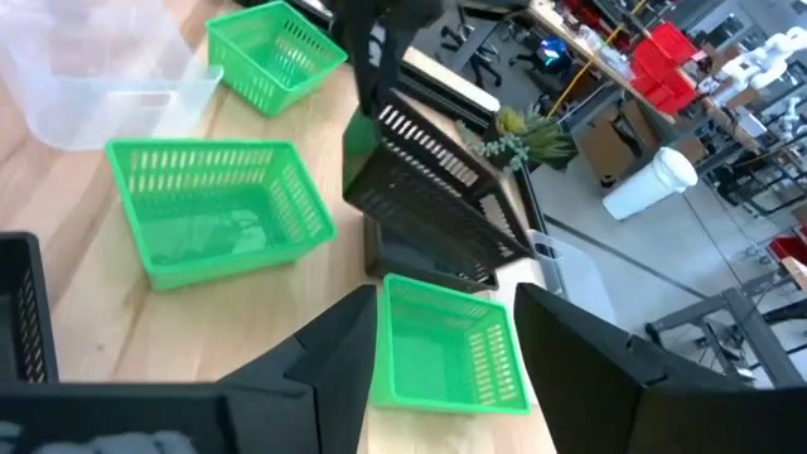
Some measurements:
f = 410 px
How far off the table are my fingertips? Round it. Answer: roughly 10 inches
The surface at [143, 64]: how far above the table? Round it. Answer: roughly 0 inches
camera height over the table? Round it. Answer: roughly 13 inches
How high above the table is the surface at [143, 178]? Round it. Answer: roughly 1 inch
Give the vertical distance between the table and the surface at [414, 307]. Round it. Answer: roughly 1 inch
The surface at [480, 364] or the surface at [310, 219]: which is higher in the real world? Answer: the surface at [310, 219]
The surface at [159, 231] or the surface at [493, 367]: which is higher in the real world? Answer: the surface at [493, 367]
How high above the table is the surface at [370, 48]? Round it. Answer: roughly 8 inches
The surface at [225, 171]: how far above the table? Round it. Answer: roughly 1 inch
